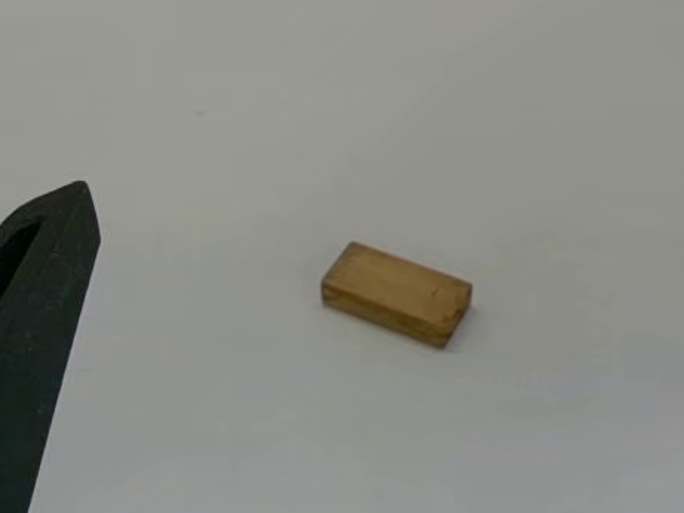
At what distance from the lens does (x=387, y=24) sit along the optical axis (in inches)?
25.48

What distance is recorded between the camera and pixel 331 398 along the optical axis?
16.16 inches

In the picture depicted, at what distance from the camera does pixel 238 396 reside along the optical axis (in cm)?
41.4

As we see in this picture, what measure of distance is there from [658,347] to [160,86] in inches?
13.37

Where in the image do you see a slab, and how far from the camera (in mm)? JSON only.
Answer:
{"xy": [396, 294], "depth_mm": 435}

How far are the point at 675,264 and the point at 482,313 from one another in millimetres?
102

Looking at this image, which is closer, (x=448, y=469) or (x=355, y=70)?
(x=448, y=469)

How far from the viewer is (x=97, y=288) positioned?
462 millimetres

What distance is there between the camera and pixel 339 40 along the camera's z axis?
632mm

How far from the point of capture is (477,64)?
0.606 m

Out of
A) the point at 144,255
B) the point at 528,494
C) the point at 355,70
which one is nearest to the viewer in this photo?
the point at 528,494

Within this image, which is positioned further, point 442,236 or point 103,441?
point 442,236

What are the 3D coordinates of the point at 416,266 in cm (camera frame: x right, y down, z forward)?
(3.5, 0.4, 44.6)

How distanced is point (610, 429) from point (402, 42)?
1.070 feet

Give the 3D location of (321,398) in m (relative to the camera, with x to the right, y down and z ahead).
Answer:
(-0.008, 0.060, 0.411)

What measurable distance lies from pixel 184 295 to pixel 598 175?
0.232 meters

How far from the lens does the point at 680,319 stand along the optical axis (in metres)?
0.437

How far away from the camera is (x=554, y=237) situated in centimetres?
48.2
